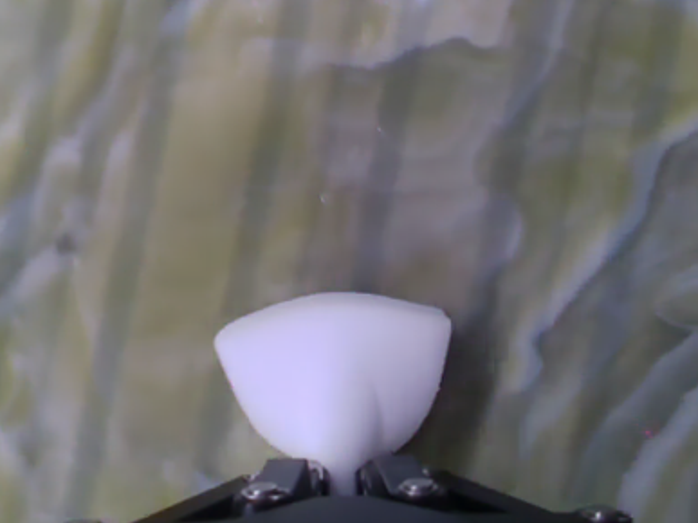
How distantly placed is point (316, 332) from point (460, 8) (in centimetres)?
13.1

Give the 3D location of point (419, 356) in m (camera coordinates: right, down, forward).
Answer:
(0.017, 0.023, 0.196)

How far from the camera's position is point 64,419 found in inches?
10.94

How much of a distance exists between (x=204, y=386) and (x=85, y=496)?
55 millimetres

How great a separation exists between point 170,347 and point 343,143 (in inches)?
3.53

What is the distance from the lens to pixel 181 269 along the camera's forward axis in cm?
27.4

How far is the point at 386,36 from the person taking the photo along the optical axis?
0.880ft

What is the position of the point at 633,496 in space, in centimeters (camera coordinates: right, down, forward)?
(9.1, 7.5, 26.2)

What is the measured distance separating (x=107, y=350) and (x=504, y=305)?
0.133 m

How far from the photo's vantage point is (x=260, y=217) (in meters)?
0.272

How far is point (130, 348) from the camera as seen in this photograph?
0.276m

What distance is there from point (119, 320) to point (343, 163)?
0.302 ft

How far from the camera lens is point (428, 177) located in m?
0.267

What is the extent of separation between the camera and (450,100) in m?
0.266

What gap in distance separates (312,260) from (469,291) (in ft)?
0.173

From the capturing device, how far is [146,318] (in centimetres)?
27.5

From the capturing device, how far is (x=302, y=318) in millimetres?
200

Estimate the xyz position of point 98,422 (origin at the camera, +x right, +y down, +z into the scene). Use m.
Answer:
(-0.084, 0.054, 0.277)
